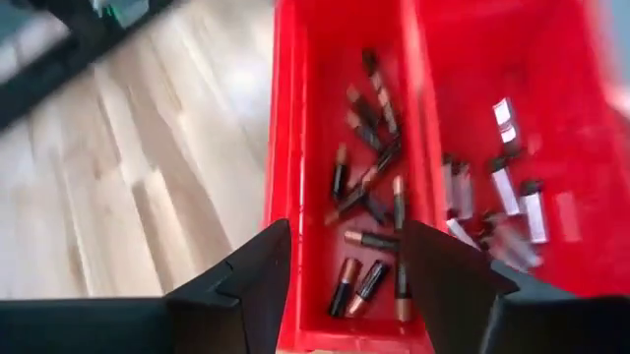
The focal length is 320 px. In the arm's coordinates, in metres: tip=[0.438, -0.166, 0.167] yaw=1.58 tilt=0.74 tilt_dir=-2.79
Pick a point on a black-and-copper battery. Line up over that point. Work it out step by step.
Black-and-copper battery: at (350, 268)
Where the gripper would land: (395, 263)
Error right in the picture ≈ -0.036 m
Error up in the picture ≈ -0.004 m
Picture right, in the arm's axes = (cos(yaw), sin(yaw)) = (cos(1.58), sin(1.58)) = (-0.009, 1.000)
Picture up, in the arm's axes = (-sin(yaw), cos(yaw)) = (-1.000, -0.009)
Move = error right × picture right + error up × picture up = -0.036 × (-0.009, 1.000) + (-0.004) × (-1.000, -0.009) = (0.004, -0.036) m
Target = tip + move = (0.438, -0.166) + (0.004, -0.036) = (0.442, -0.202) m
Length of the move = √(0.004² + (-0.036)²) = 0.036 m
Already lined up (within 0.02 m)? 0.036 ≥ 0.02, so no
